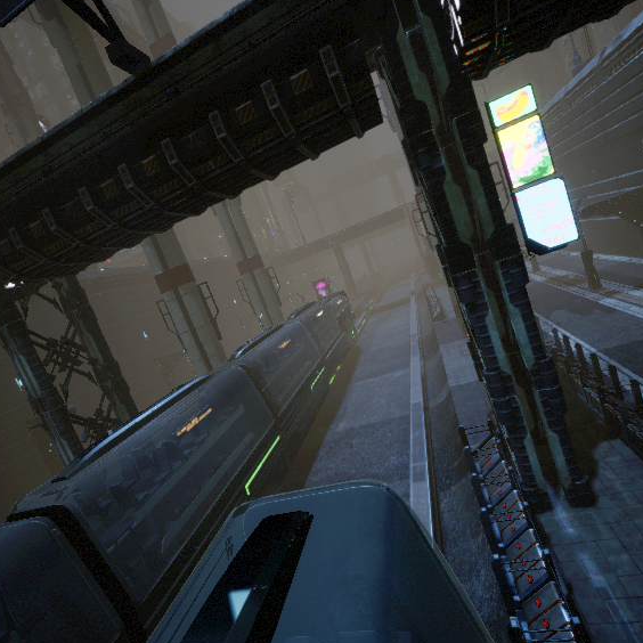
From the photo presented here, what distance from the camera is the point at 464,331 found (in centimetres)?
2270

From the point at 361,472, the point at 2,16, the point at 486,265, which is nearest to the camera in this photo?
the point at 2,16

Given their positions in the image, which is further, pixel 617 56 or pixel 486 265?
pixel 617 56

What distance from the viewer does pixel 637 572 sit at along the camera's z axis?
6.76m

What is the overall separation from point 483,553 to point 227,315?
43.4m

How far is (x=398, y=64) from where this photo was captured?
288 inches

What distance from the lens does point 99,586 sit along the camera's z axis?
6.98m

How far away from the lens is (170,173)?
8.79m

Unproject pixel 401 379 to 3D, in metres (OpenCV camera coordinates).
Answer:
(5.11, 3.67, 23.30)

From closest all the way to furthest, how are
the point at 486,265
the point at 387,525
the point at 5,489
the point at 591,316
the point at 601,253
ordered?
1. the point at 387,525
2. the point at 486,265
3. the point at 591,316
4. the point at 5,489
5. the point at 601,253

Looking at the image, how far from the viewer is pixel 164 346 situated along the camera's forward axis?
3564 cm

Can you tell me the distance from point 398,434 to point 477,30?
1459cm

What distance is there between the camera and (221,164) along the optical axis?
8740 millimetres

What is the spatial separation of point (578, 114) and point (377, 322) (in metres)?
25.9

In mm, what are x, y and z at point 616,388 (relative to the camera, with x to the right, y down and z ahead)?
(9223, 2090, 11518)

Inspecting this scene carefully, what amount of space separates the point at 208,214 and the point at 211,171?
74401 mm

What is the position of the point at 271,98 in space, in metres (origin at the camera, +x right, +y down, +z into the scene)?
(-1.03, -4.61, 7.53)

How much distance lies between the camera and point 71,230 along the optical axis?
9.83m

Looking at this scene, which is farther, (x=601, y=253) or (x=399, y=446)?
(x=601, y=253)

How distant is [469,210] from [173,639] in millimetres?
12516

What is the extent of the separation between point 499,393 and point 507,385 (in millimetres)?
248

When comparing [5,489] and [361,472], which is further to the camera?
[5,489]

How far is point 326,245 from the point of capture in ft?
207
